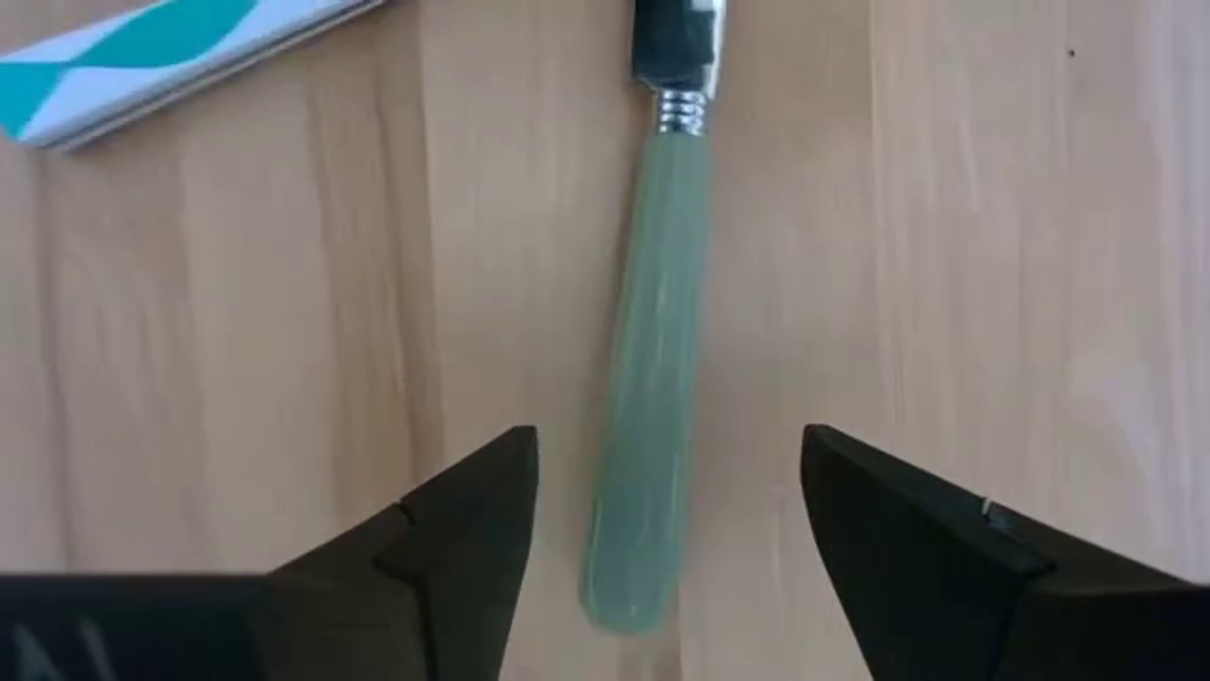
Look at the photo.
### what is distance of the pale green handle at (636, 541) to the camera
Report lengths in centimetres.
12.8 centimetres, roughly.

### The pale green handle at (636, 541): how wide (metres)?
Looks like 0.017 metres.

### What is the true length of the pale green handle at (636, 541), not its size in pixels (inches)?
About 4.1 inches, I think.

